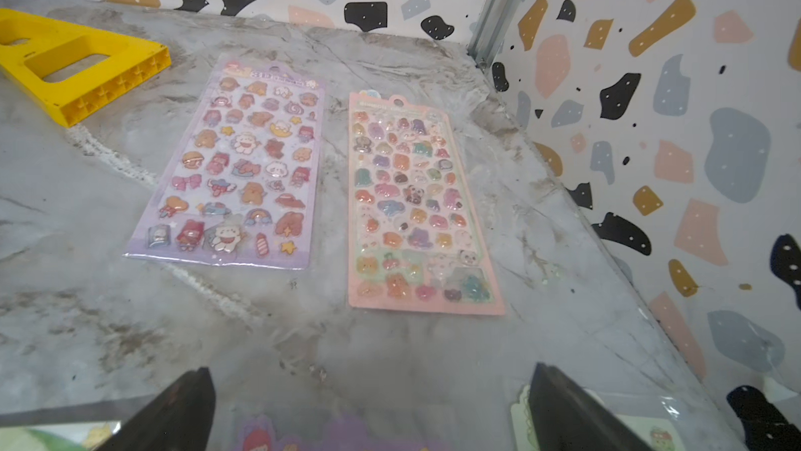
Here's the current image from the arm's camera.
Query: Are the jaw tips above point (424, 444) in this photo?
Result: Yes.
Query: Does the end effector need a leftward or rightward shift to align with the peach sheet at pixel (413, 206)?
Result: Right, no doubt.
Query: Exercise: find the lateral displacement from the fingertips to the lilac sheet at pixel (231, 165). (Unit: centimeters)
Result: About 9.7 cm left, I think.
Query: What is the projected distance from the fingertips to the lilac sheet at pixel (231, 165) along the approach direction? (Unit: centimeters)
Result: Still 15.0 cm.
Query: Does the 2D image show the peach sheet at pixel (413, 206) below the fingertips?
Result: No.
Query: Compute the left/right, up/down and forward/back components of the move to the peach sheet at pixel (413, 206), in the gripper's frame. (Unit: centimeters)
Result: Move 2.7 cm right, 2.7 cm down and 14.9 cm forward.
